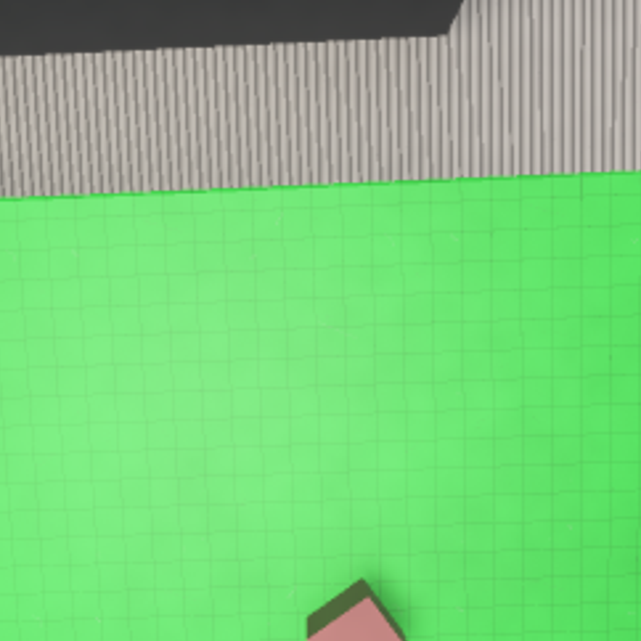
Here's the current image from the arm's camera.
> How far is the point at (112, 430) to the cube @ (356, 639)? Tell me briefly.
Approximately 147 millimeters.
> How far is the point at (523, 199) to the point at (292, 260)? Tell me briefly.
Approximately 107 millimeters.
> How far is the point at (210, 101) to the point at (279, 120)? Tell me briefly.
Approximately 90 millimeters.
